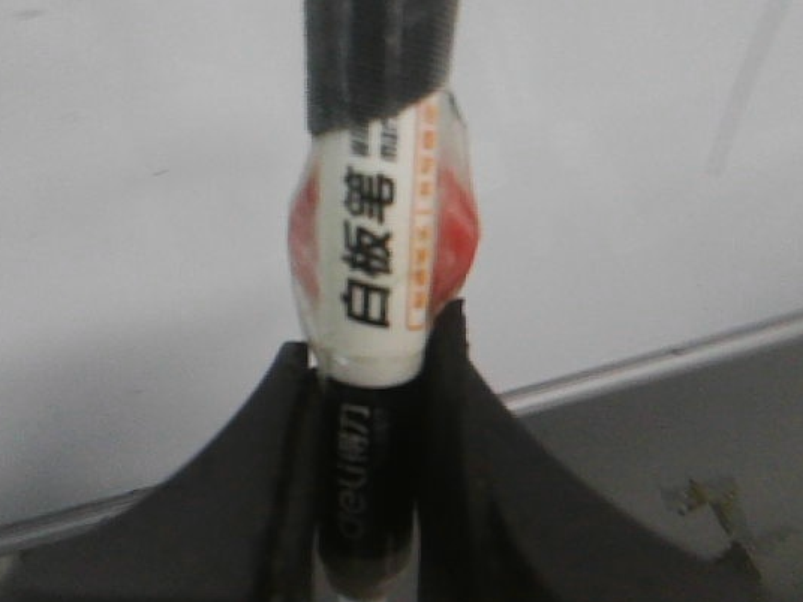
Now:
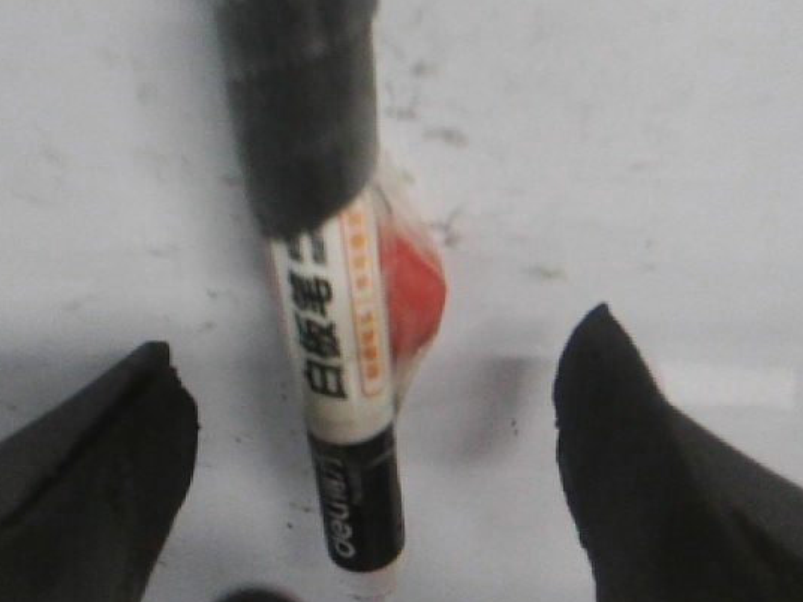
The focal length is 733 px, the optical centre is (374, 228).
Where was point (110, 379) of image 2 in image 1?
on the gripper
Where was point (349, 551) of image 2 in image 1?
moved
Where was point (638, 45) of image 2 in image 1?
out of view
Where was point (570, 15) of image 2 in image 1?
out of view
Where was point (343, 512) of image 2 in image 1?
moved
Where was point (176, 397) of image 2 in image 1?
on the gripper
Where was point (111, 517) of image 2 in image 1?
on the gripper
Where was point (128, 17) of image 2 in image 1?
out of view
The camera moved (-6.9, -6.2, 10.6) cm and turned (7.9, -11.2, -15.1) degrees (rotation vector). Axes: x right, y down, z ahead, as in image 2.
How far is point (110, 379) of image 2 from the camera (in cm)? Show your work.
Match in image 1: it moves with the camera, so can't triangulate
Depth: about 10.3 cm
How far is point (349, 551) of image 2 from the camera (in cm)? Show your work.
Match in image 1: it moved, so can't triangulate
Depth: about 13.0 cm
